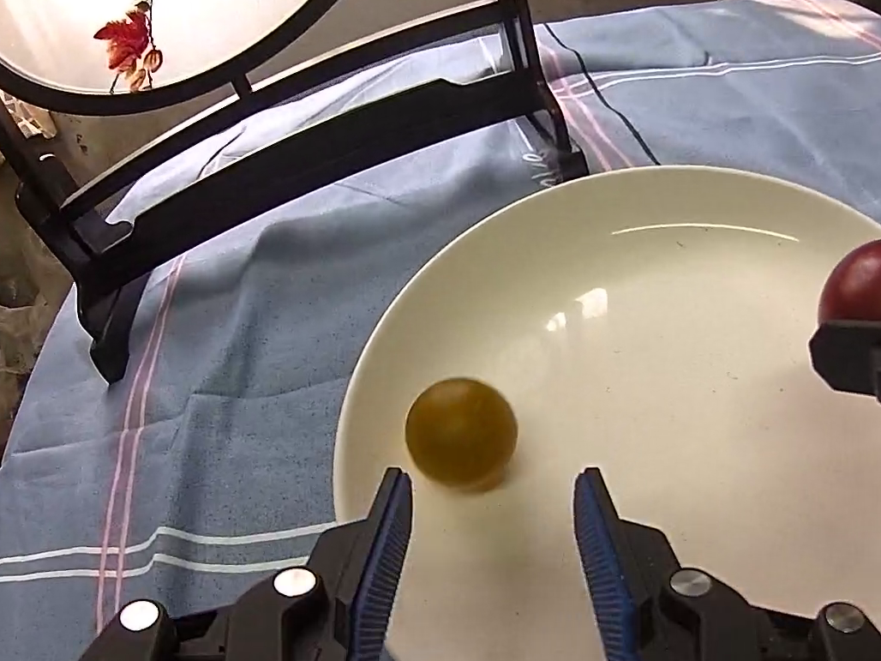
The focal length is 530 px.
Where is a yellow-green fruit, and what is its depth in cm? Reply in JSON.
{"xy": [460, 431], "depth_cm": 16.9}
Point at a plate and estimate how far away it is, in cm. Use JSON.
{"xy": [670, 322], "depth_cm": 21.8}
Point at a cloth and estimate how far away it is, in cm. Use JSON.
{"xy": [199, 339], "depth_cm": 28.9}
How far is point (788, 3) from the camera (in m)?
0.433
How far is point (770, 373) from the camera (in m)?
0.191
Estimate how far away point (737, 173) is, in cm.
22.5
